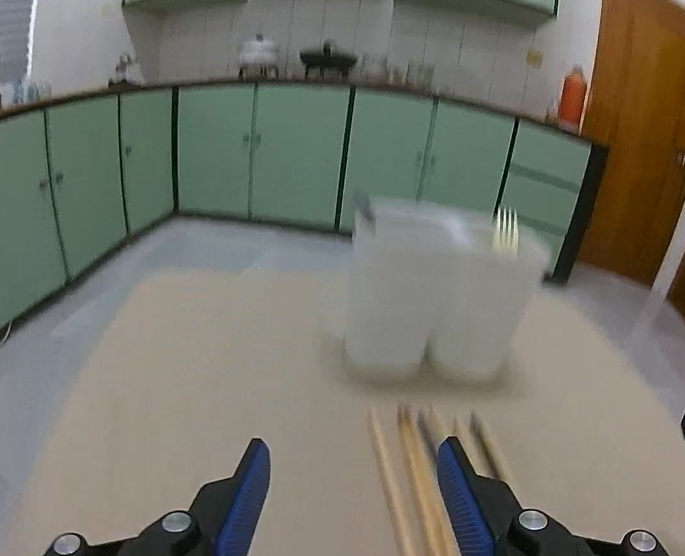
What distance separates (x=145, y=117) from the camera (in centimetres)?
162.6

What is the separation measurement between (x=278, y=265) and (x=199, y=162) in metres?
0.81

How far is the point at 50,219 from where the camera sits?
1.16 meters

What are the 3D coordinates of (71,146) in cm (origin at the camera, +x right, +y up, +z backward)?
(-103.0, 55.6, -118.7)

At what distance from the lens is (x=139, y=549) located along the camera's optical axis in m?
0.06

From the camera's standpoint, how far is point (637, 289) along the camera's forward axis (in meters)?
2.06

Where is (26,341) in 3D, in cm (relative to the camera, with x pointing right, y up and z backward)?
(-110.2, -16.2, -102.2)

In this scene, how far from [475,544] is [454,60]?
235.1 centimetres

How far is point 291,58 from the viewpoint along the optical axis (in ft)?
6.88

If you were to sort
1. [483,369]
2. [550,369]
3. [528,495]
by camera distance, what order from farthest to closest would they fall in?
[550,369] → [483,369] → [528,495]

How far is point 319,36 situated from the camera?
200.9 centimetres

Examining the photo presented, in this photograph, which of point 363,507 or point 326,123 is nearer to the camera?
point 363,507

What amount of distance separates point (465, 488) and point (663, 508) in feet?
0.90

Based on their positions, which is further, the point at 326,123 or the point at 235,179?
the point at 235,179

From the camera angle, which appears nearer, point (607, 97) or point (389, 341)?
point (389, 341)

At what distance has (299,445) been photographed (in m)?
0.24

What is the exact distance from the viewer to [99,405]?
9.58 inches

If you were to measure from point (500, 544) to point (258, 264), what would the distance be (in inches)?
64.25

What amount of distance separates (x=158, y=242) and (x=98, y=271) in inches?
14.53

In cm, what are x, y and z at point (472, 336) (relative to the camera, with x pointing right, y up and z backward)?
(10.4, -4.5, -29.9)

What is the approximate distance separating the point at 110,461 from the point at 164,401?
6.5 cm

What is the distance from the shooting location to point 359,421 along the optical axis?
0.868ft

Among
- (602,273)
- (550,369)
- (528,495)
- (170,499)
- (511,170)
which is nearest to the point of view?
(170,499)
